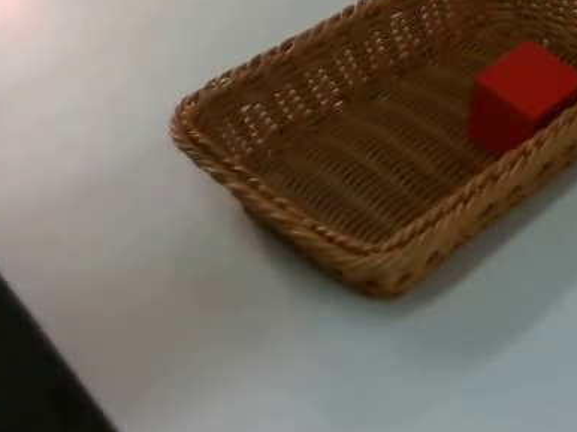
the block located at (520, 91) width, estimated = 6.8 centimeters.
